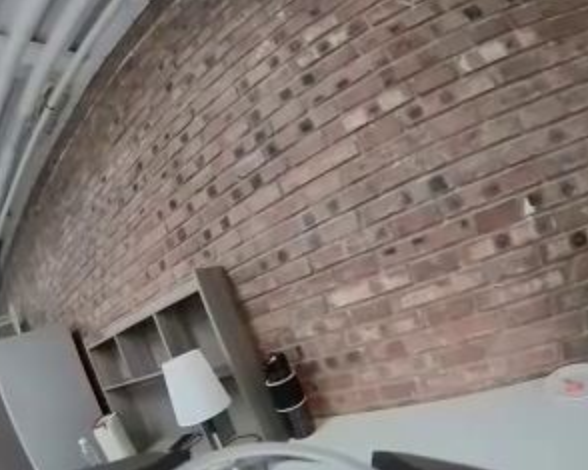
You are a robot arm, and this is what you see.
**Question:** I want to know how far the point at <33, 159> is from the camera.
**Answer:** Depth: 166cm.

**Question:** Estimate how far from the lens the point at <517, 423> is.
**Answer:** 46cm, roughly.

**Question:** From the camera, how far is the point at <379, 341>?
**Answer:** About 76cm.

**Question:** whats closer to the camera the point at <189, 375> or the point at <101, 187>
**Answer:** The point at <189, 375>.

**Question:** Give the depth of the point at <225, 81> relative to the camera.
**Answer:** That's 98cm.

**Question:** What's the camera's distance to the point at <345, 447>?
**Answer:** Close to 62cm.

